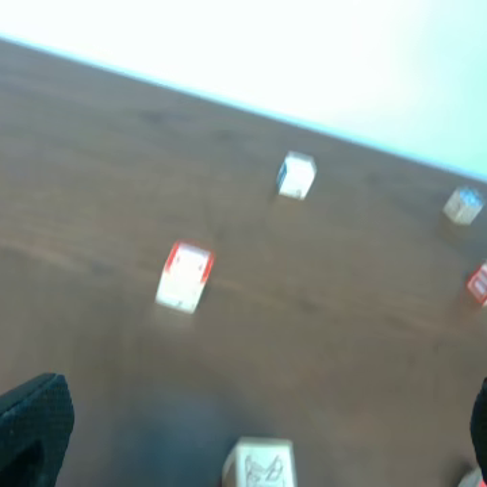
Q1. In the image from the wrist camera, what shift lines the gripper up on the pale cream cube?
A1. 2 mm left, 128 mm down.

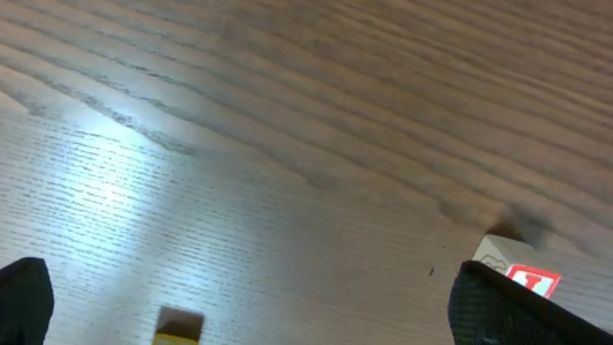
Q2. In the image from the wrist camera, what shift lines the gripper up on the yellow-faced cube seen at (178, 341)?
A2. 44 mm left, 179 mm down.

